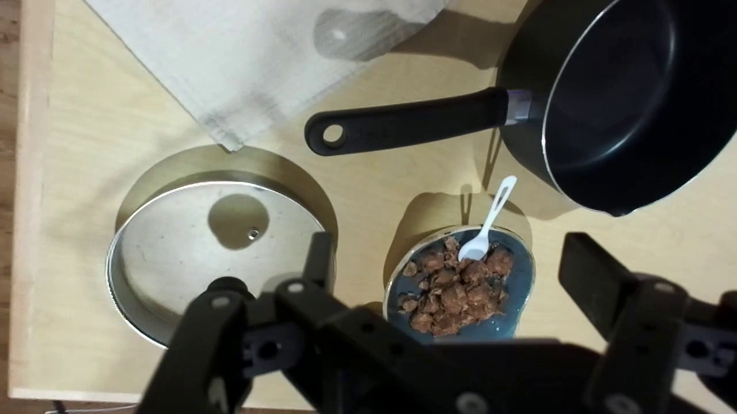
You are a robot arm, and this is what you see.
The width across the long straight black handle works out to 3.3 cm.
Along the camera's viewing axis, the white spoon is 45.1 cm out.
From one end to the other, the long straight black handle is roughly 16.3 cm.
